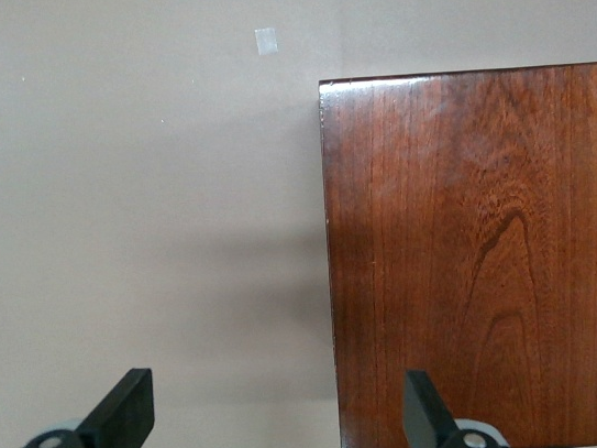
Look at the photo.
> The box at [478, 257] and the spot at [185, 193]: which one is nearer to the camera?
The box at [478, 257] is nearer.
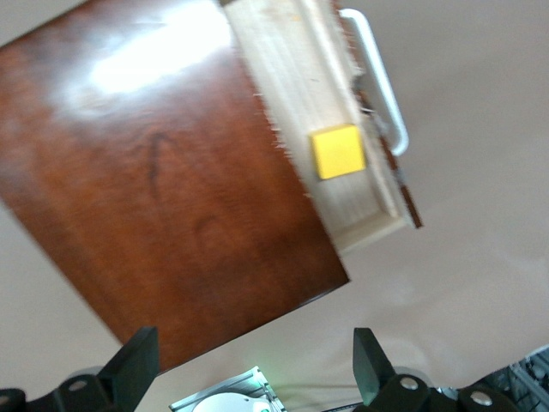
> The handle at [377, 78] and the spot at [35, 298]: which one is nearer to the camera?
The handle at [377, 78] is nearer.
